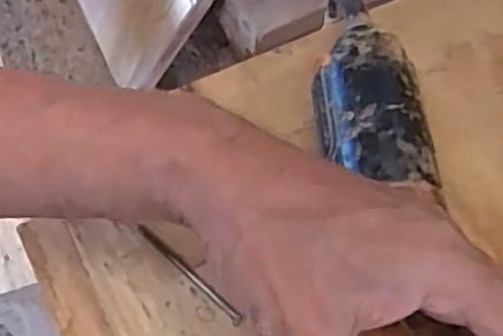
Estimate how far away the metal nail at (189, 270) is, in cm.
39.4
